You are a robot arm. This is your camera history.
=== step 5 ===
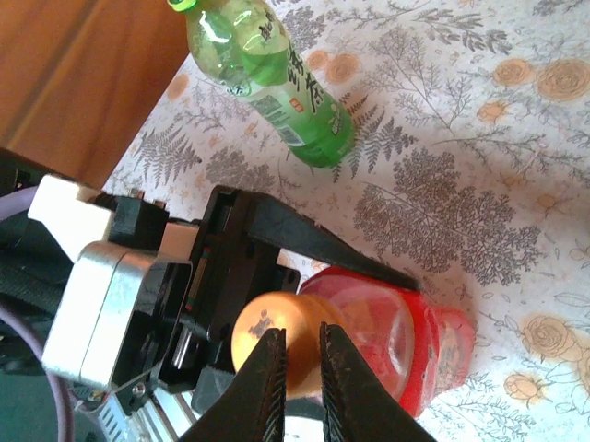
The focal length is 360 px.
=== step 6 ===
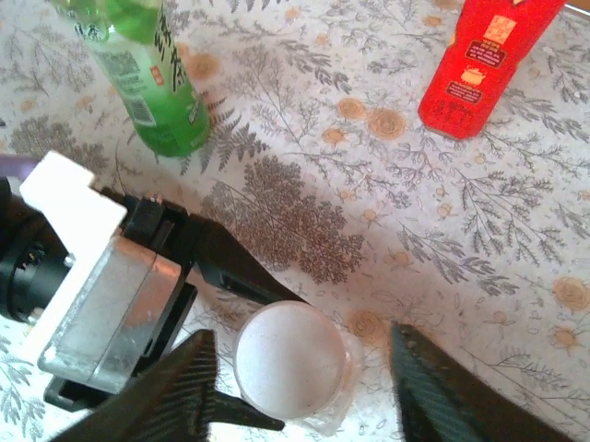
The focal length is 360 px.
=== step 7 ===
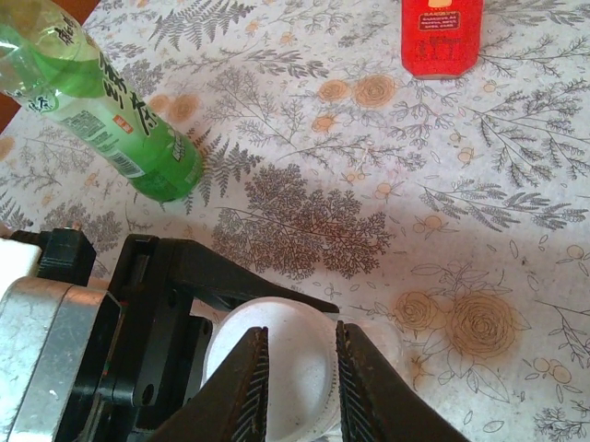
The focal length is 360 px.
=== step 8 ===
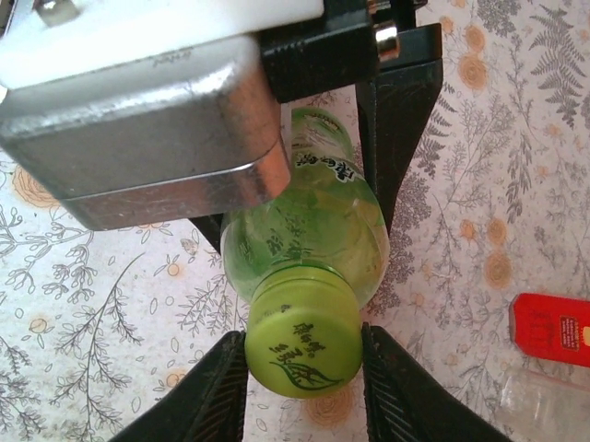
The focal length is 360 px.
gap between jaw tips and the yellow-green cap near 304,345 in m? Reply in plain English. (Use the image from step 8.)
Around 0.009 meters to the yellow-green cap near 304,345.
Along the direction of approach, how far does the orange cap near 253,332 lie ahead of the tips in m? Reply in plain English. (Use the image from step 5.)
Close to 0.005 meters.
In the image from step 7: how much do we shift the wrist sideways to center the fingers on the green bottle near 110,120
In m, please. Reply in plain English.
Roughly 0.137 meters to the left.
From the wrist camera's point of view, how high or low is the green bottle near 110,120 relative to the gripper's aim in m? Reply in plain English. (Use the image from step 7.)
Roughly 0.023 meters up.
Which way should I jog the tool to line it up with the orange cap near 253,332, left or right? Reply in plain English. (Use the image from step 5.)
Left, that's it.
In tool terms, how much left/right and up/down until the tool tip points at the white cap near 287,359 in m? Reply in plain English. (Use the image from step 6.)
Go 0.005 meters to the left and 0.023 meters down.
